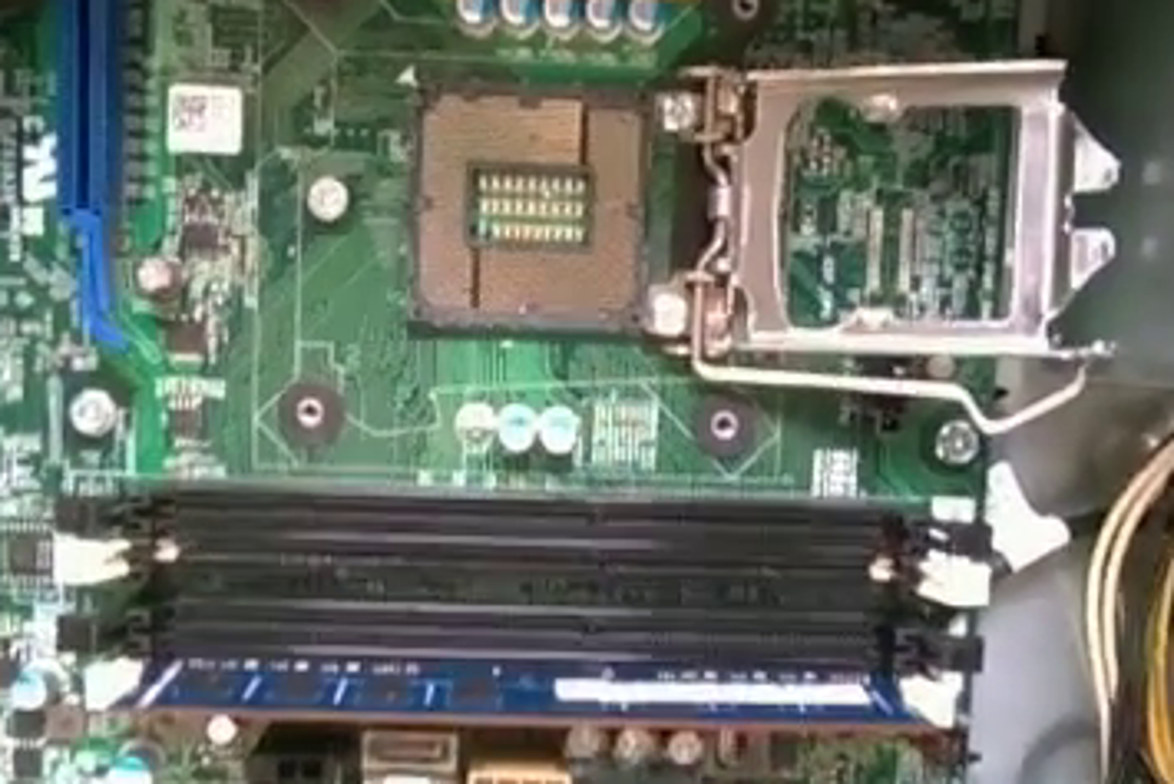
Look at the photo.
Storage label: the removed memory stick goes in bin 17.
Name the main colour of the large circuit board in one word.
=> Green
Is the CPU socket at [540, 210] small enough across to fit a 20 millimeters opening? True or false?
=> False
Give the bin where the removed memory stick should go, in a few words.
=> Bin 17
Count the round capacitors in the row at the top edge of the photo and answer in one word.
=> Five
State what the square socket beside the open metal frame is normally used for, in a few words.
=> Holding a computer processor
